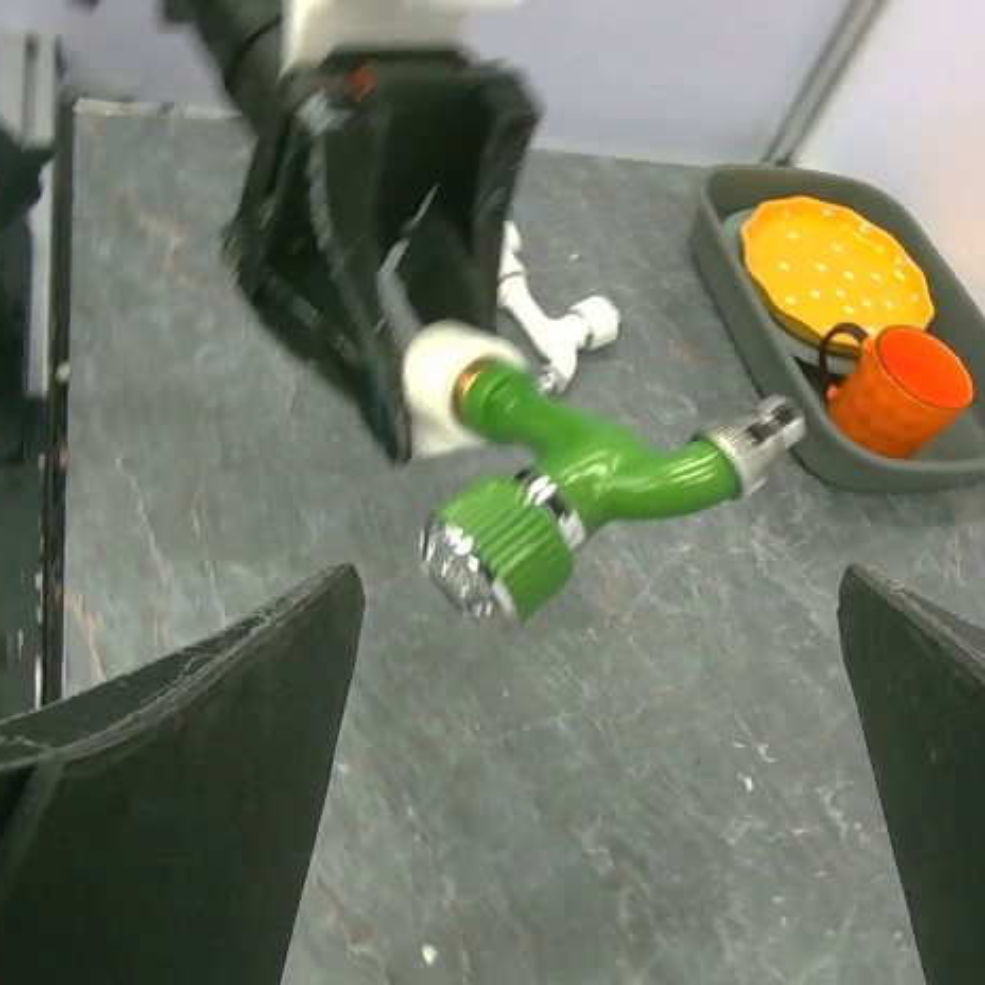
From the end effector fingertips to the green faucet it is 7.0 cm.
